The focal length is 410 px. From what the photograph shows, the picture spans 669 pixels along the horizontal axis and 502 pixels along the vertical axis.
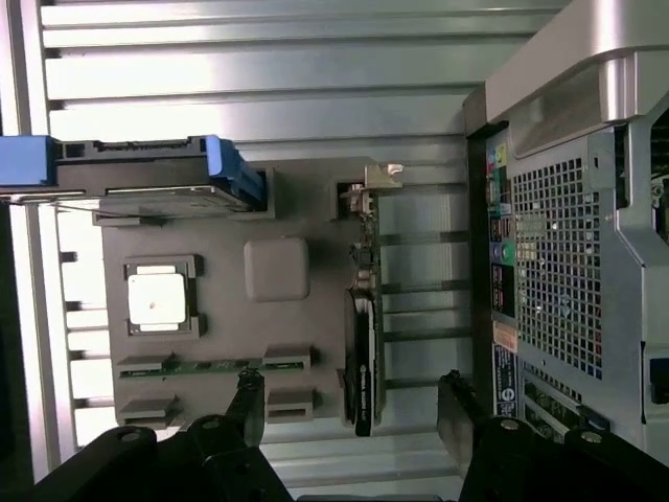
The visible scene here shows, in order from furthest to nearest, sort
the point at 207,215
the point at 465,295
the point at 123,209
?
the point at 465,295
the point at 207,215
the point at 123,209

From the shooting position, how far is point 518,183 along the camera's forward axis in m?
0.27

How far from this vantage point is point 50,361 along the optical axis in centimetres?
33.2

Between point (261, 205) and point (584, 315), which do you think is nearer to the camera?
point (584, 315)

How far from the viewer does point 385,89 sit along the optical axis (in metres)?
0.33

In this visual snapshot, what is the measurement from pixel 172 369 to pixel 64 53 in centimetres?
26.4

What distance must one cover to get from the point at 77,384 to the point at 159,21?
299 mm

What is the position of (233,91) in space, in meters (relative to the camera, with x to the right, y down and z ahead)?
(-0.080, -0.131, 0.326)

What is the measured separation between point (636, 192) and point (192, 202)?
0.21 m

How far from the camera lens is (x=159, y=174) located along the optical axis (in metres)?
0.17

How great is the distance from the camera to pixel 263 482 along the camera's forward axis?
7.6 cm

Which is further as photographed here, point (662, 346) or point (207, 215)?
point (207, 215)

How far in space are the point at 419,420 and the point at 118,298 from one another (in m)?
0.26

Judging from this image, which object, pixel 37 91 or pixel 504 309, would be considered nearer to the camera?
pixel 504 309

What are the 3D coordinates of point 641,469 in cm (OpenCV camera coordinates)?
(6.1, 4.3, 8.1)

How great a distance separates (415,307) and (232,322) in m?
0.15

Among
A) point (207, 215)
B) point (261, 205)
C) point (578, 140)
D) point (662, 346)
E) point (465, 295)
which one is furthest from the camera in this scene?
point (465, 295)

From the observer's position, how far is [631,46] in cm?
16.6

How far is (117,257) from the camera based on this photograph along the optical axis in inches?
12.65

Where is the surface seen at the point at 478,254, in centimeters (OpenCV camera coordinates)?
(11.3, -0.1, 32.2)

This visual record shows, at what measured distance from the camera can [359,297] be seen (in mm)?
255

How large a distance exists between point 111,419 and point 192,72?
0.949ft

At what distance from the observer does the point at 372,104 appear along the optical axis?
1.082 feet
